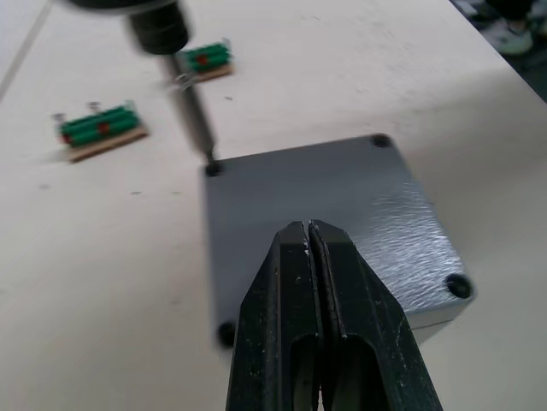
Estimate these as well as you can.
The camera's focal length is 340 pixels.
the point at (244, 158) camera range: 0.14 m
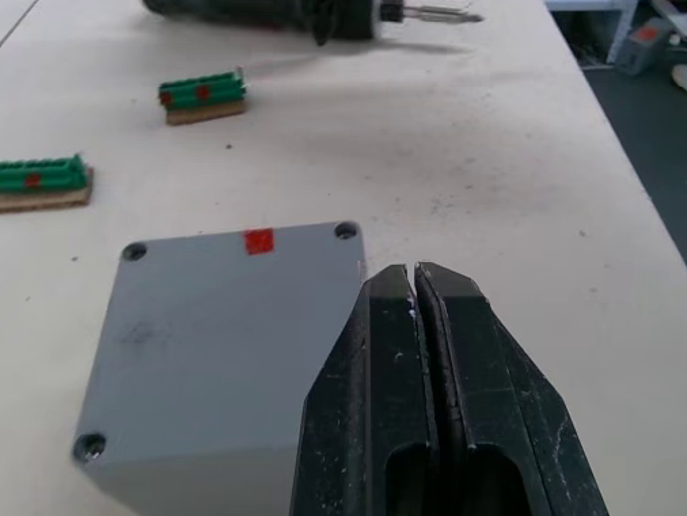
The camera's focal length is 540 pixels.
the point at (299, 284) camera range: 0.16 m
